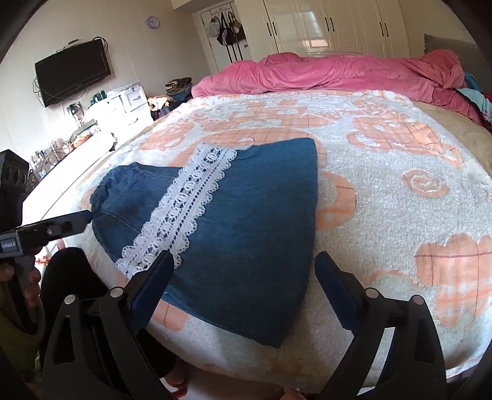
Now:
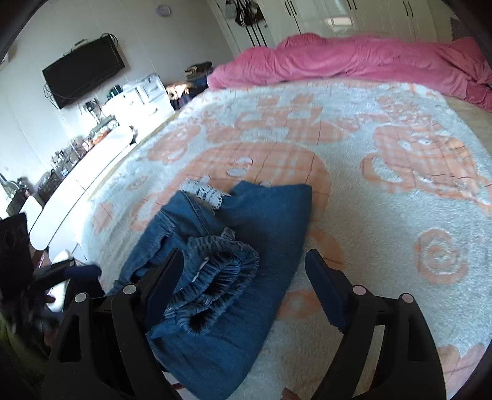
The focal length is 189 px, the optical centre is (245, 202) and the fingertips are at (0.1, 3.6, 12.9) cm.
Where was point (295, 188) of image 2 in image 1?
[301, 139]
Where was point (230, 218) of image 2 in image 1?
[245, 165]
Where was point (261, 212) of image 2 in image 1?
[275, 156]
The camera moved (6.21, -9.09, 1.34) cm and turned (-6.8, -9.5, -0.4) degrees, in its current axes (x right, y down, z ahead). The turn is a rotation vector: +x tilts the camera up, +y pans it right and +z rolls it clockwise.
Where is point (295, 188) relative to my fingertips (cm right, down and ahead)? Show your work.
Same point in image 1: (301, 139)
Lens distortion: small
Without the rotation = (301, 139) rotated by (6.8, 9.5, 0.4) degrees = (342, 108)
Disparity in y = 108 - 188 = -80 px
Pixels from centre = 108 - 202 = -94 px
Depth = (focal length * move down - pixels from centre * move ahead) / disparity = (189 * (-9.09) - (-94) * 1.34) / (-80) = (-1718.01 - (-125.96)) / (-80) = -1592.05 / (-80) = 19.9 cm
Right of the camera ≈ 5.4 cm
Down from the camera ≈ -1.6 cm
From the fingertips = (right, down, depth) - fingertips = (5.4, -1.6, 19.9) - (0.1, 3.6, 12.9) = (5.3, -5.2, 7.0) cm
Is that point where the fingertips would close? no
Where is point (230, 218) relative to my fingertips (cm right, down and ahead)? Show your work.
Same point in image 1: (245, 165)
Lens distortion: small
Without the rotation = (245, 165) rotated by (6.8, 9.5, 0.4) degrees = (278, 140)
Disparity in y = 140 - 218 = -78 px
Pixels from centre = 140 - 202 = -62 px
Depth = (focal length * move down - pixels from centre * move ahead) / disparity = (189 * (-9.09) - (-62) * 1.34) / (-78) = (-1718.01 - (-83.08)) / (-78) = -1634.93 / (-78) = 21.0 cm
Right of the camera = (x - centre x) * depth / focal length = (230 - 245) * 21.0 / 189 = -1.7 cm
Down from the camera = (y - centre y) * depth / focal length = (218 - 202) * 21.0 / 189 = 1.8 cm
From the fingertips = (right, down, depth) - fingertips = (-1.7, 1.8, 21.0) - (0.1, 3.6, 12.9) = (-1.8, -1.8, 8.1) cm
Is that point where the fingertips would close? no
